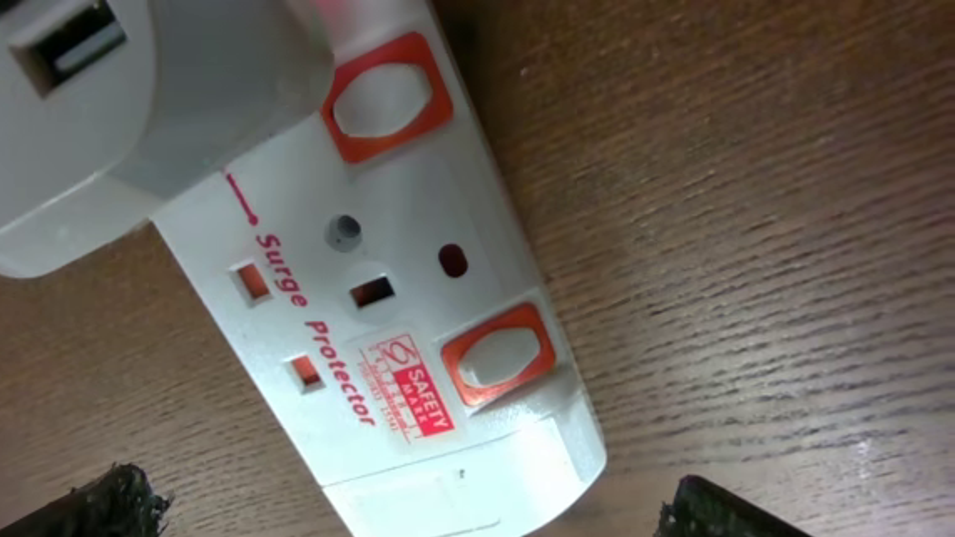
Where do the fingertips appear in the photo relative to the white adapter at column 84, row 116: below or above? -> Below.
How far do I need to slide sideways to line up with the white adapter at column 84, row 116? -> Left: 40 millimetres.
